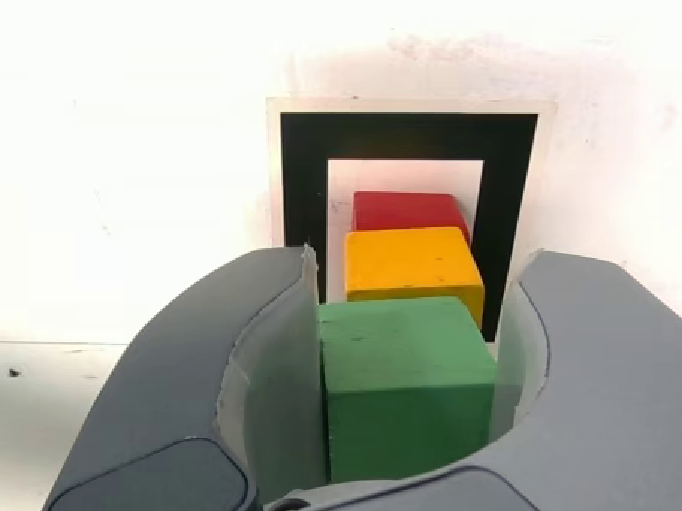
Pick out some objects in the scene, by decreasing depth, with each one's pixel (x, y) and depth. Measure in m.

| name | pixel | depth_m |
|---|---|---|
| red block | [373, 209] | 0.222 |
| yellow block | [394, 263] | 0.180 |

